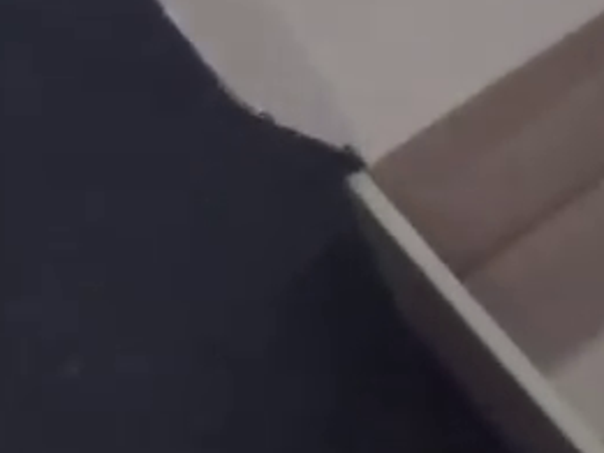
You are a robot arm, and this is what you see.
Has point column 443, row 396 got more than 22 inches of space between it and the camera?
no
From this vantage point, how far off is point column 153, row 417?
about 17.4 inches
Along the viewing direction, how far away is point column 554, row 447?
about 13.3 inches
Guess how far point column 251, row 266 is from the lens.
about 18.4 inches
